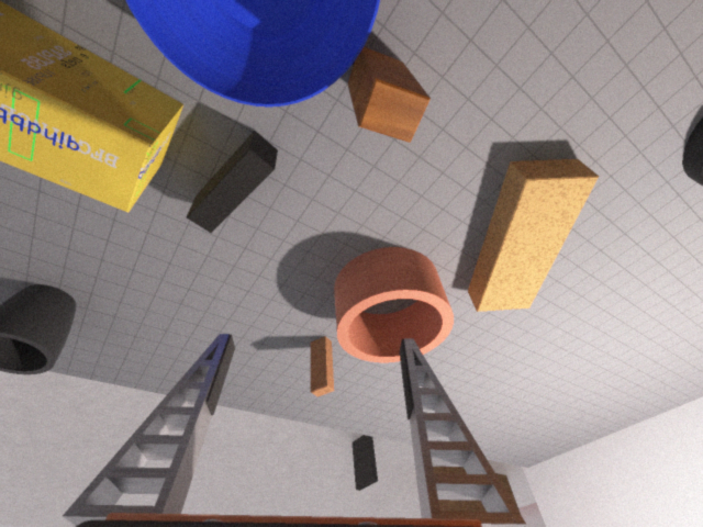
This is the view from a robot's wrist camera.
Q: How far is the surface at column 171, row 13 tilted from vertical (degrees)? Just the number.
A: 41
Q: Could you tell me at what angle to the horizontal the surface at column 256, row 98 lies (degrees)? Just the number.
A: 68
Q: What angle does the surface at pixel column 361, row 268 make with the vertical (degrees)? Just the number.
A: 0
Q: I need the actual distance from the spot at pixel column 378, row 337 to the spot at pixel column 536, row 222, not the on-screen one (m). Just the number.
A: 0.16
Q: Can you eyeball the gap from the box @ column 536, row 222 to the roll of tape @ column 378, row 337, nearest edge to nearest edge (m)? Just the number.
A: 0.03
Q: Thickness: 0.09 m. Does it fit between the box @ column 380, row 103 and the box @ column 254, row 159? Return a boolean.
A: False
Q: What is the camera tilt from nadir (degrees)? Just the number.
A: 43
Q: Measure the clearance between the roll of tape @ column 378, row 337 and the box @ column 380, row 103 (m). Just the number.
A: 0.11
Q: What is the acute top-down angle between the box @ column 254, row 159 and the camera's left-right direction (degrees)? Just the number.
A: 42
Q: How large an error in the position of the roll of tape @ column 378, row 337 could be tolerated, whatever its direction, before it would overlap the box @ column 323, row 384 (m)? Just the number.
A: 0.04
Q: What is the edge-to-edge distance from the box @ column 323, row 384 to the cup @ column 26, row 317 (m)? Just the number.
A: 0.20
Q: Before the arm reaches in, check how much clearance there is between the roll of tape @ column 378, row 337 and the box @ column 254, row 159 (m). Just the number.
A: 0.10
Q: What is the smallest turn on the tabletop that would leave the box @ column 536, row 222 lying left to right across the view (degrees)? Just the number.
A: 90
